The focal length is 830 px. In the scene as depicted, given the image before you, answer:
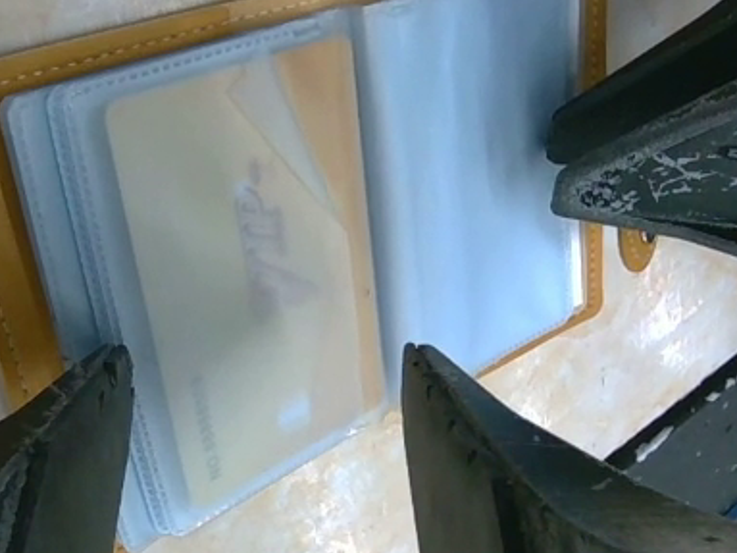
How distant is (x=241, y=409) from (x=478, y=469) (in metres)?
0.083

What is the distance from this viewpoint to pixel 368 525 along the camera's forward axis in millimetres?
222

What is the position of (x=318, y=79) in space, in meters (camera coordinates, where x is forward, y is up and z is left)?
(0.164, 0.039, 0.010)

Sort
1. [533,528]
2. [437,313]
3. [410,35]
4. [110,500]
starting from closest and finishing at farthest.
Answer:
[533,528] < [110,500] < [410,35] < [437,313]

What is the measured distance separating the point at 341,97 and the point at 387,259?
3.9 cm

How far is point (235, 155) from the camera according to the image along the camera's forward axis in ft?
0.511

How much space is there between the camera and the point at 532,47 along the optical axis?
196 mm

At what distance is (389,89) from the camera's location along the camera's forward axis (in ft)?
0.571

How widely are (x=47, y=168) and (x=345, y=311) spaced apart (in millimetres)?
73

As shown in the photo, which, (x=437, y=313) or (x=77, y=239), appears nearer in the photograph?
(x=77, y=239)

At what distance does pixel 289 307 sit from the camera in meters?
0.173

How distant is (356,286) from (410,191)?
0.024 meters

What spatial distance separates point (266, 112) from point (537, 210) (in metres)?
0.084

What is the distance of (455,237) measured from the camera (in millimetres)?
197

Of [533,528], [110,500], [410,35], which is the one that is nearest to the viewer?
[533,528]

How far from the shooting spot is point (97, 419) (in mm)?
117

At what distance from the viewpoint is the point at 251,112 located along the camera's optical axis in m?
0.156

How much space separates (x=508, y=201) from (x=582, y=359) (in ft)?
0.237

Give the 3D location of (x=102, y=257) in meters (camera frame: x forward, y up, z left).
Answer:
(0.144, 0.003, 0.048)

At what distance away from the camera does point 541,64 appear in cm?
20.1

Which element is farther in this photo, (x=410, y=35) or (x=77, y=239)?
(x=410, y=35)

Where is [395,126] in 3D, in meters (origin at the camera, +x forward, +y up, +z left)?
(0.178, 0.032, -0.005)

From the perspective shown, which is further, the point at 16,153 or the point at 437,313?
the point at 437,313
